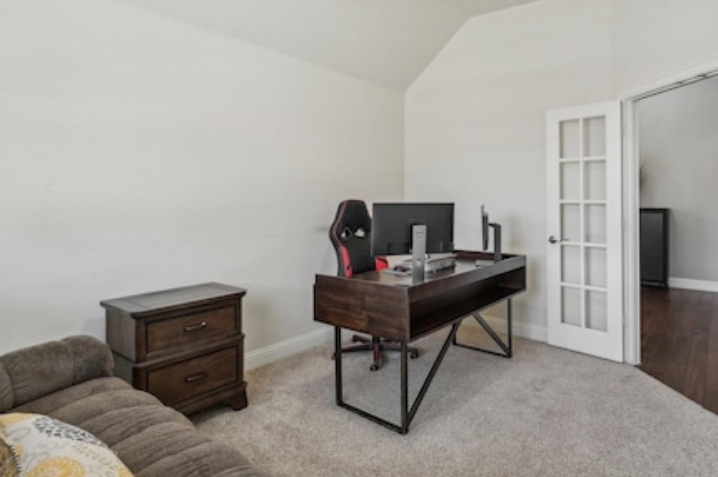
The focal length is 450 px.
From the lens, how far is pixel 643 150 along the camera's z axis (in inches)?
228

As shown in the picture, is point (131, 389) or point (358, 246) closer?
point (131, 389)

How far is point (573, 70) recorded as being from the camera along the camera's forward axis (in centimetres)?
357

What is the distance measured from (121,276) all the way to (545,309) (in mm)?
3322

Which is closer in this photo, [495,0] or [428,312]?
[428,312]

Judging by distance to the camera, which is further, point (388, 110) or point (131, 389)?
point (388, 110)

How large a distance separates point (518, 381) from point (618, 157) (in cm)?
186

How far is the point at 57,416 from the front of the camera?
1.81 m

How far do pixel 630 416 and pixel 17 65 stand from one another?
3929 millimetres

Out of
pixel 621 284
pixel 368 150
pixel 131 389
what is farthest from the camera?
pixel 368 150

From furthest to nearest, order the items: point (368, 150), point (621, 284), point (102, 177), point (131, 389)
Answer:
1. point (368, 150)
2. point (621, 284)
3. point (102, 177)
4. point (131, 389)

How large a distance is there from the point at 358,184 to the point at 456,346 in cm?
175

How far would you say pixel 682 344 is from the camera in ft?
12.0

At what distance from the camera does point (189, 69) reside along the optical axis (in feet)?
10.2

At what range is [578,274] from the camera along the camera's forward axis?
366 centimetres

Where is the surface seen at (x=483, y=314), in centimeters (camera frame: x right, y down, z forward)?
(124, 73, 435)

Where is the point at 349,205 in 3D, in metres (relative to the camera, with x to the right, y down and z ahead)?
(-0.05, -0.27, 3.61)

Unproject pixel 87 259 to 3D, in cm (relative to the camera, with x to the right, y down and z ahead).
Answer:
(-155, 10, 278)

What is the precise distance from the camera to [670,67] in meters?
2.74

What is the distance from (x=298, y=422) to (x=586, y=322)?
2445mm

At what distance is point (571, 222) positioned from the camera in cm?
368

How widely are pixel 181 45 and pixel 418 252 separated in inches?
83.0

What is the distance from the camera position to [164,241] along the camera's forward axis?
309 cm
